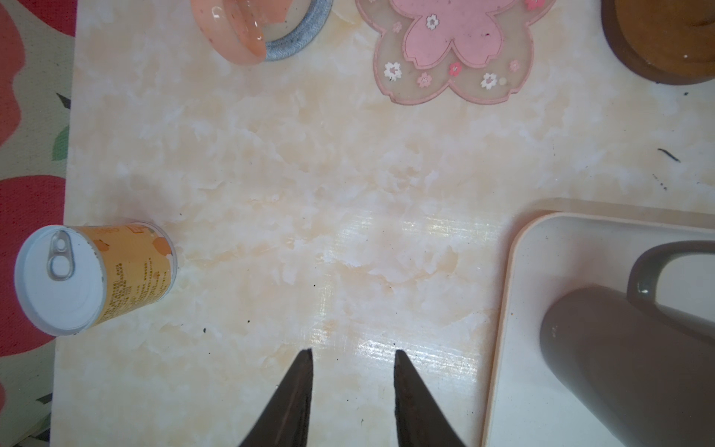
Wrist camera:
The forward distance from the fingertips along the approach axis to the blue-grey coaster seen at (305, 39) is 0.185 metres.
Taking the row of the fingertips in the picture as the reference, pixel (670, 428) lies below it.
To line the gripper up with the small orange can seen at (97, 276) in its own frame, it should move 0.178 metres to the left and 0.024 metres down.
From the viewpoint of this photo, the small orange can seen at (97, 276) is 0.174 metres away.
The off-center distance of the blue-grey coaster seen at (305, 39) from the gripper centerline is 0.039 metres to the left.
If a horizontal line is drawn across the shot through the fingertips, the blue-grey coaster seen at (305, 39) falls above it.
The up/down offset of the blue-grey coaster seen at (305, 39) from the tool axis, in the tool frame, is 0.119 metres up.
